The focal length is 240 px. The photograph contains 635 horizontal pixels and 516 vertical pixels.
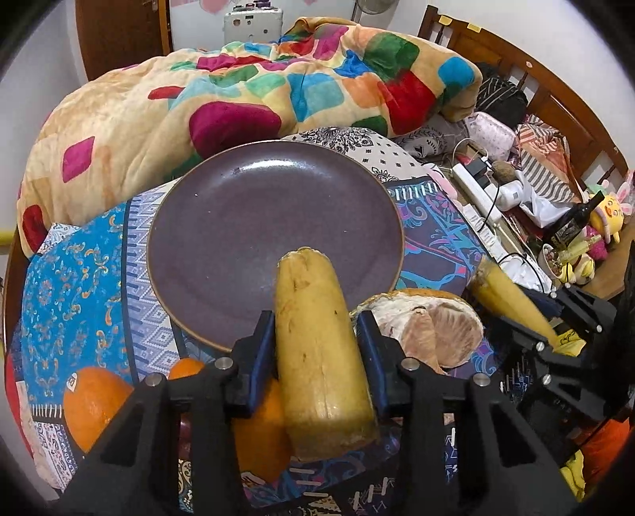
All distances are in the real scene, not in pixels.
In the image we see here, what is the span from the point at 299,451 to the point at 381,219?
0.164 meters

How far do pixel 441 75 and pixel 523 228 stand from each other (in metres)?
0.486

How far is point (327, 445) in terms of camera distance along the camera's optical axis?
0.066 metres

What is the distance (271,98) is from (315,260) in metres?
0.392

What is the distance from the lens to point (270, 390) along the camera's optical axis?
82 mm

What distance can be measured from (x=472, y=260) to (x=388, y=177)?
0.115 meters

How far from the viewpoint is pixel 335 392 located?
0.075 m

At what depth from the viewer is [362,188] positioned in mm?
200

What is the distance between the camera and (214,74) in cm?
44.8

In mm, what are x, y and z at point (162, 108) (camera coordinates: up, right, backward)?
(276, -294, -327)

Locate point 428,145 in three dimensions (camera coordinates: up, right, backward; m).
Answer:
(0.289, 0.289, -0.545)

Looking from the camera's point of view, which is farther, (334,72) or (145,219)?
(334,72)

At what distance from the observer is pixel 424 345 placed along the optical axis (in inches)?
4.45

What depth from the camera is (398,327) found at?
0.111 metres

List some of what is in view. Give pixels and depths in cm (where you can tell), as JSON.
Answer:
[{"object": "empty purple plate", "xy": [246, 214], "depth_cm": 19.0}, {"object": "power strip", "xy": [476, 190], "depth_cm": 50.2}, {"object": "dark bottle", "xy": [572, 226]}, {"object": "colourful quilt", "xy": [258, 87], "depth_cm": 39.3}, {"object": "wooden headboard", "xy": [556, 87]}]

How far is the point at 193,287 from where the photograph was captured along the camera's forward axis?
148 mm

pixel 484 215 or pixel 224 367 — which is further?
pixel 484 215

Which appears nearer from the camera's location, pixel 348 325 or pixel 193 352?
pixel 348 325
